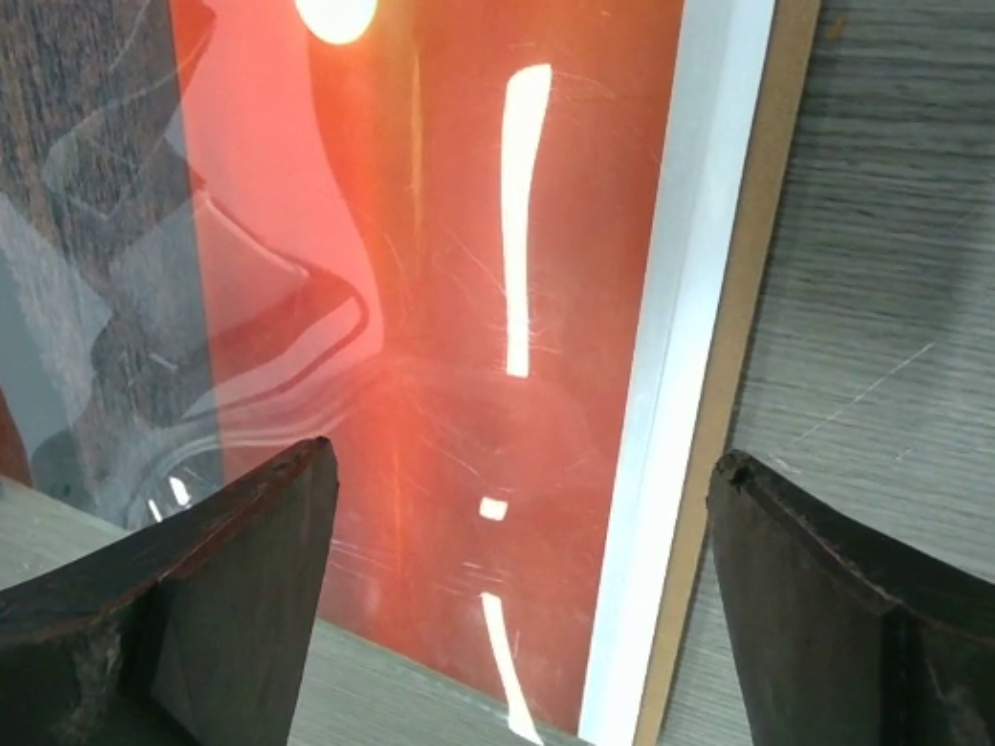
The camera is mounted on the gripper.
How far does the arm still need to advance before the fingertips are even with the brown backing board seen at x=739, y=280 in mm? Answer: 43mm
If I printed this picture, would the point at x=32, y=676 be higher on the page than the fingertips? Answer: no
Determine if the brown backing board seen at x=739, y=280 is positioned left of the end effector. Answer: no
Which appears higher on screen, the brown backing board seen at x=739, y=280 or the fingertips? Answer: the brown backing board seen at x=739, y=280
